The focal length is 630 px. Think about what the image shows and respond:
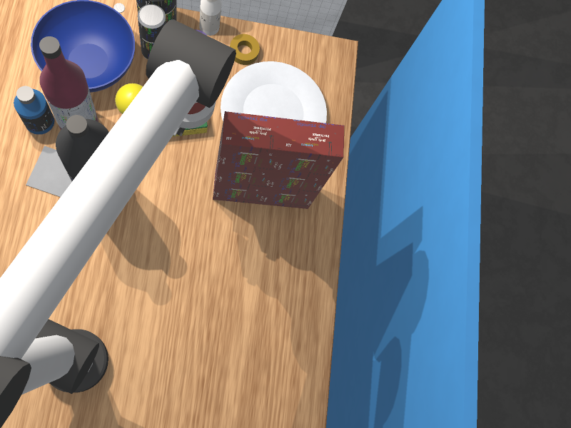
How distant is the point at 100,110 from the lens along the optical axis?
4.209ft

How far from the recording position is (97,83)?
50.67 inches

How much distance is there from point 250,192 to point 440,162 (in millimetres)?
356

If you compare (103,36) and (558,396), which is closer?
(103,36)

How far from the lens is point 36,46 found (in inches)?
48.95

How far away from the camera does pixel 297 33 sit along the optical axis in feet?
4.608

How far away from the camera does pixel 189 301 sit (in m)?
1.208

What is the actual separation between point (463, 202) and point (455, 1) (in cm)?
42.2

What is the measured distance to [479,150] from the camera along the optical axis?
1020 millimetres

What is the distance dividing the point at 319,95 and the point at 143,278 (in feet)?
1.747

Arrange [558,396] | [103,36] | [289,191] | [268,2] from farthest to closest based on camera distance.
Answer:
1. [558,396]
2. [268,2]
3. [103,36]
4. [289,191]

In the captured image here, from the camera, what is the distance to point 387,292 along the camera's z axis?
1.346 meters

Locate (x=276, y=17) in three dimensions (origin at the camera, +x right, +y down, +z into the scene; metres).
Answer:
(-0.026, -0.569, 1.827)

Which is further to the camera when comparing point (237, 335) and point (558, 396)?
point (558, 396)

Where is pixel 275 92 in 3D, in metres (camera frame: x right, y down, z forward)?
(-0.021, -0.261, 1.352)

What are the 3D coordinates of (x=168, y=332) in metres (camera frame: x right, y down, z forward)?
(-0.220, 0.223, 1.186)

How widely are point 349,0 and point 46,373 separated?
6.046 feet

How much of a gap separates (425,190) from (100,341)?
661mm

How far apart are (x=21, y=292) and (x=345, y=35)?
5.923 feet

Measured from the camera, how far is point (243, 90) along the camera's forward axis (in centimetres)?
133.5

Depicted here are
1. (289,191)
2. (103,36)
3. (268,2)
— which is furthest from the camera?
(268,2)

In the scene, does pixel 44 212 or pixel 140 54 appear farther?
pixel 140 54

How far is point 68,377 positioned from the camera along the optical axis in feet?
3.062
